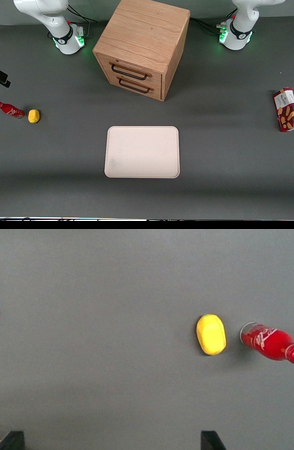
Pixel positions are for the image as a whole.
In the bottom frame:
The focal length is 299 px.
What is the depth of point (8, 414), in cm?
63.7
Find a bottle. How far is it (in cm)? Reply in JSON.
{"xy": [273, 344], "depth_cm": 48.0}
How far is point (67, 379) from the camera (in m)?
0.625
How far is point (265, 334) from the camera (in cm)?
51.5
